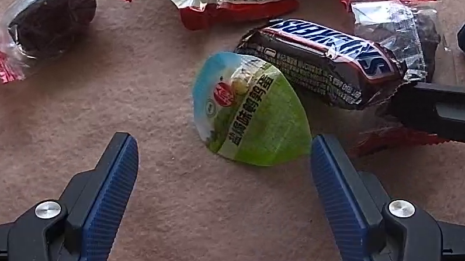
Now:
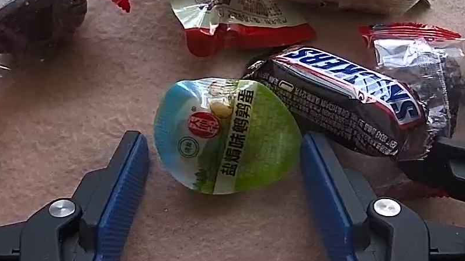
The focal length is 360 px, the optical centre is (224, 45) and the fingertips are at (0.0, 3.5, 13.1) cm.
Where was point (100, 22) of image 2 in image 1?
[109, 16]
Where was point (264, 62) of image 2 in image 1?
[252, 35]
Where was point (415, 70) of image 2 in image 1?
[390, 26]
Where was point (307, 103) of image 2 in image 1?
[287, 65]
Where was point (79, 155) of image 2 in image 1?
[98, 121]
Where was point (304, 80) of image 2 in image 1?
[285, 46]
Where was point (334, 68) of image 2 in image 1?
[312, 33]
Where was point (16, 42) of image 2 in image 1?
[38, 36]
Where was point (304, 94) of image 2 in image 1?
[284, 58]
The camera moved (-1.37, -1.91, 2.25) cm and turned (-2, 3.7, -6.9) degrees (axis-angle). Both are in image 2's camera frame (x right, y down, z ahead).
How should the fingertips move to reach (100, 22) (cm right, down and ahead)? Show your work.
In image 1: (109, 16)
Lens distortion: small
With the camera's turn undone = (109, 16) rotated by (2, -3.7, 6.9) degrees = (88, -13)
Parallax in y = -13 − 22 = -35 px
Pixels from centre = -13 − 45 = -58 px
Depth = (focal length × move down − pixels from centre × move ahead) ÷ parallax = (360 × (-1.91) − (-58) × 2.25) ÷ (-35) = (-687.6 − (-130.5)) ÷ (-35) = -557.1 ÷ (-35) = 15.9 cm
Right of the camera ≈ -5.7 cm
Down from the camera ≈ -1.1 cm
From the fingertips = (right, down, depth) − fingertips = (-5.7, -1.1, 15.9) − (0.0, 3.5, 13.1) = (-5.7, -4.6, 2.8) cm
Would the fingertips close on that exact spot? no
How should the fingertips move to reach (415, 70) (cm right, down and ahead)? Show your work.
In image 1: (390, 26)
Lens distortion: too large to triangulate
Depth ≈ 12.7 cm
Right of the camera ≈ 7.5 cm
Down from the camera ≈ 1.0 cm
From the fingertips = (right, down, depth) − fingertips = (7.5, 1.0, 12.7) − (0.0, 3.5, 13.1) = (7.5, -2.5, -0.4) cm
Would the fingertips close on that exact spot? no
